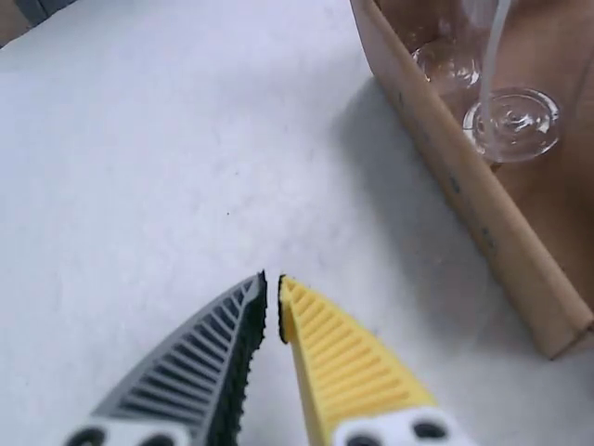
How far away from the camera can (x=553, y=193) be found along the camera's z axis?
15.3 cm

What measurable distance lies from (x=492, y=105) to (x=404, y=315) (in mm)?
96

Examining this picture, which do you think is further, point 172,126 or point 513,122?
point 172,126

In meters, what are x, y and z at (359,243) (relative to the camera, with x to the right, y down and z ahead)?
(0.025, 0.009, 0.174)

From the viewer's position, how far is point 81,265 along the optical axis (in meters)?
0.24

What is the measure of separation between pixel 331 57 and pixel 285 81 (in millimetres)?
28

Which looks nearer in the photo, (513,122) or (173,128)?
(513,122)

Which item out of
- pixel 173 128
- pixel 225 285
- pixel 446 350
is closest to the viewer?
pixel 446 350

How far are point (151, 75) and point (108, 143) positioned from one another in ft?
0.19

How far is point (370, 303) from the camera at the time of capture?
0.16 meters

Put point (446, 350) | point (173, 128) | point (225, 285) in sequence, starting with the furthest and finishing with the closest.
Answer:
point (173, 128), point (225, 285), point (446, 350)

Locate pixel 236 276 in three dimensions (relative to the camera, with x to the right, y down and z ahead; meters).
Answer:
(-0.029, 0.024, 0.192)

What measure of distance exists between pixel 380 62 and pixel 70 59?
29.1 cm

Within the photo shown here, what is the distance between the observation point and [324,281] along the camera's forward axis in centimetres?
17.4

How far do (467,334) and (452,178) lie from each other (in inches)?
2.14

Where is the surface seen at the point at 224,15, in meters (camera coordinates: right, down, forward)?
(-0.051, -0.141, 0.286)

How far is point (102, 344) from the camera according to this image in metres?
0.21

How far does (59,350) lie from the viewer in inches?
8.51

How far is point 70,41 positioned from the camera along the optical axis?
36.5 centimetres

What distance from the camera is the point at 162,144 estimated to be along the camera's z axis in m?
0.25

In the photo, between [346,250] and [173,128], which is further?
[173,128]

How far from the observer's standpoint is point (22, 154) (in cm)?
31.5
